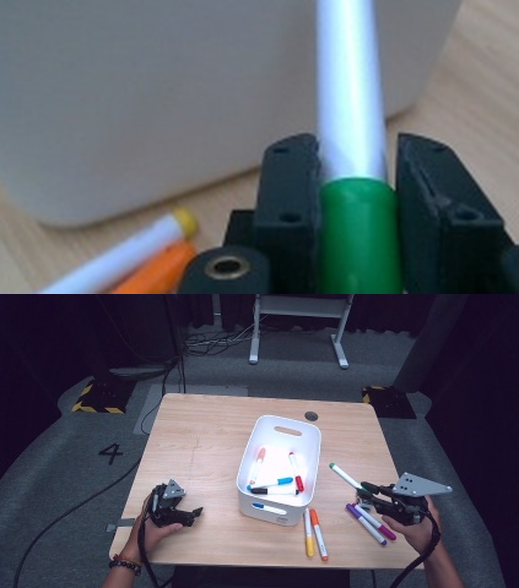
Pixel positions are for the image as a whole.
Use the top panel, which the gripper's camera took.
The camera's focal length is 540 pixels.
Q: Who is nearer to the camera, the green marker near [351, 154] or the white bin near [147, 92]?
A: the green marker
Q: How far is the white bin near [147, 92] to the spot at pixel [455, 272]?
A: around 16.1 cm
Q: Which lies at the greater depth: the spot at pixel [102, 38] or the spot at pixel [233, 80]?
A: the spot at pixel [233, 80]
